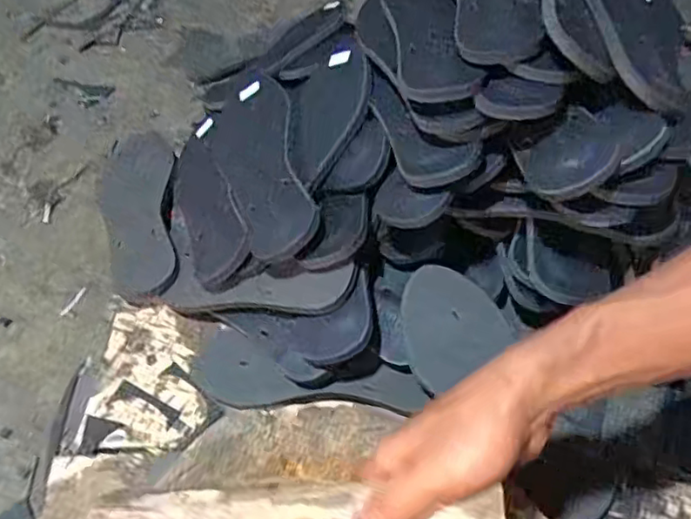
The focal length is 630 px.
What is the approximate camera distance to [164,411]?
556mm

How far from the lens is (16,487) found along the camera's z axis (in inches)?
20.66

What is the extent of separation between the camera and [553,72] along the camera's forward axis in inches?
18.22

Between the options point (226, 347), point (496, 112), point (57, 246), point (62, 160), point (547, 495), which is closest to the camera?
point (496, 112)

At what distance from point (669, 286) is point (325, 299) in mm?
279

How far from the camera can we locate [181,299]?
0.587 metres

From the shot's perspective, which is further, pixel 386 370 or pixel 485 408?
pixel 386 370

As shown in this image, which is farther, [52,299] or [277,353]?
[52,299]

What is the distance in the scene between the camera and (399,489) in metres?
0.333

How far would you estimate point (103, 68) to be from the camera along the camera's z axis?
826mm

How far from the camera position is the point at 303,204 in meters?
0.541

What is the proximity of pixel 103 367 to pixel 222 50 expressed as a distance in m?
0.456

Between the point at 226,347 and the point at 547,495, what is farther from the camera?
the point at 226,347

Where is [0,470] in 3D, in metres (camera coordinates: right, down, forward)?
(-0.293, 0.179, 0.533)

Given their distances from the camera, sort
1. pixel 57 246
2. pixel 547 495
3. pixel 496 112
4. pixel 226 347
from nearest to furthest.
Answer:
1. pixel 496 112
2. pixel 547 495
3. pixel 226 347
4. pixel 57 246

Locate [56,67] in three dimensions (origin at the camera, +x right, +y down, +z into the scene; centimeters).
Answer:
(-38.1, -25.3, 82.6)

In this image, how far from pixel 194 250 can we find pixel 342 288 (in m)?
0.167

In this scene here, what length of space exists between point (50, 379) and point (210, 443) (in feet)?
0.702

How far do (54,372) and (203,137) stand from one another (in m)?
0.287

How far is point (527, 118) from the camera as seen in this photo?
0.473 metres

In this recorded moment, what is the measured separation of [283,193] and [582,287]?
0.871 ft

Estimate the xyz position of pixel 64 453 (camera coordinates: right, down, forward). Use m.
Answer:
(-0.239, 0.165, 0.535)

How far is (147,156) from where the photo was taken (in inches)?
29.02
